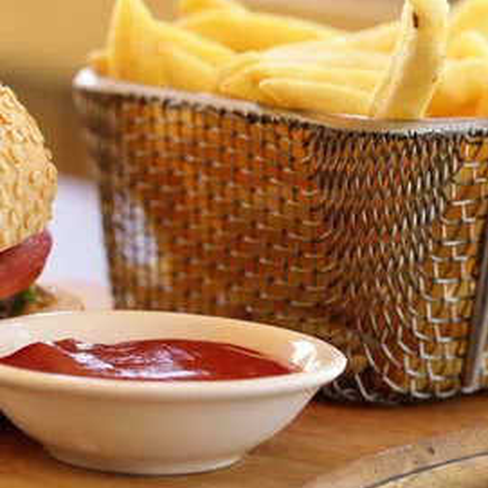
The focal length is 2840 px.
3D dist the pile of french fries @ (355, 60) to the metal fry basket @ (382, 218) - 4.2 centimeters
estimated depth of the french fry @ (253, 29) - 69.8 centimeters
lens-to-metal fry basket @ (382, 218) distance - 63.9 centimeters
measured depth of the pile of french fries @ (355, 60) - 65.9 centimeters
